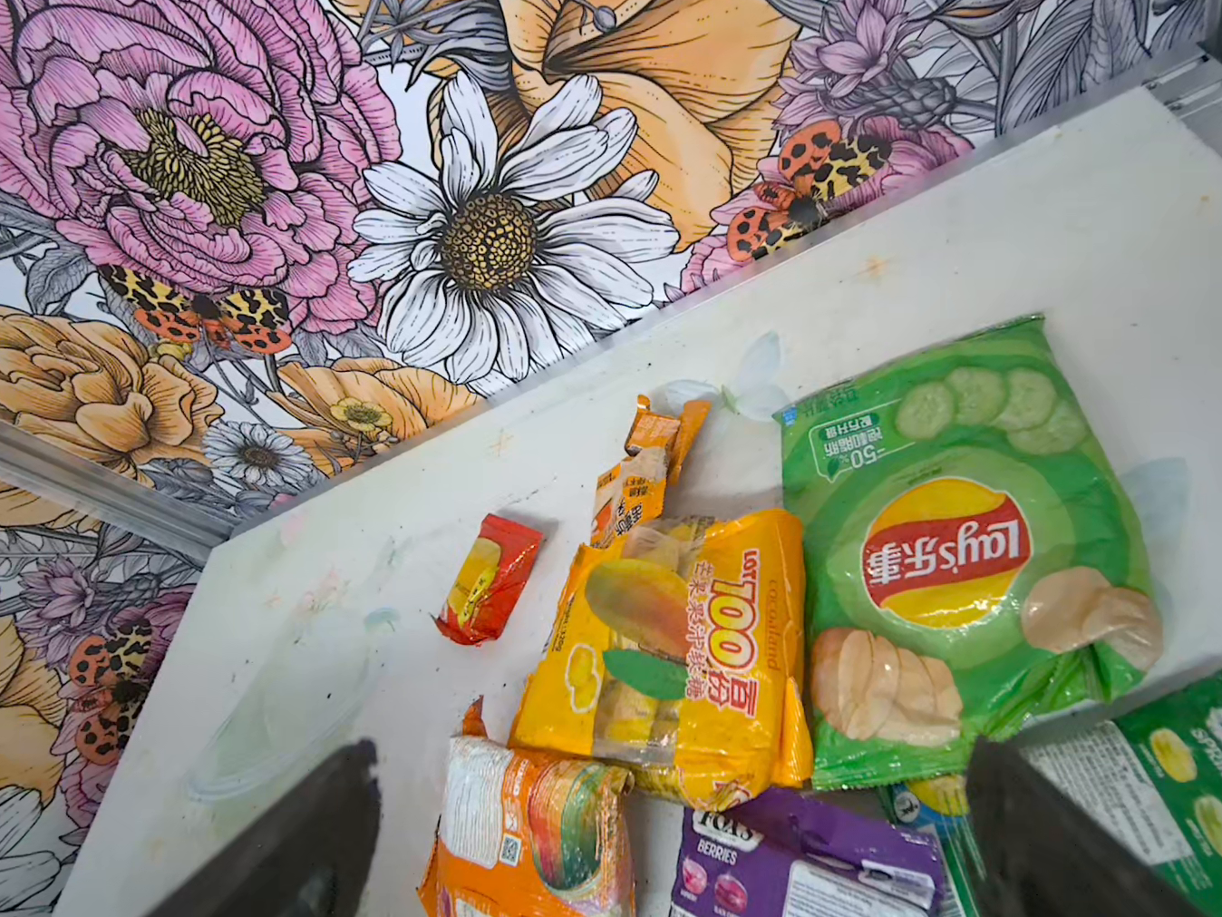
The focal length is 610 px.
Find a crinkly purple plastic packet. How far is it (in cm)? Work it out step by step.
Location: (791, 868)
Edges: (678, 864), (941, 864)
Apparent size = 941 - 678 = 263 px
Physical size ≈ 12.4 cm
Distance from the camera = focal length · physical size / apparent size = 610 · 12.4 / 263 = 28.8 cm
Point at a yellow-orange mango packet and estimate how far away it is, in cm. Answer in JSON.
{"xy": [664, 687], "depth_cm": 32.3}
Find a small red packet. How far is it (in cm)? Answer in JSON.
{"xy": [501, 554], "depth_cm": 48.4}
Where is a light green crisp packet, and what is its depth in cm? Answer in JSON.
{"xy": [979, 581], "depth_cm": 29.3}
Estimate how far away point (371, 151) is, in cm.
48.0
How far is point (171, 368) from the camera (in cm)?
64.5
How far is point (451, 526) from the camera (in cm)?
57.9
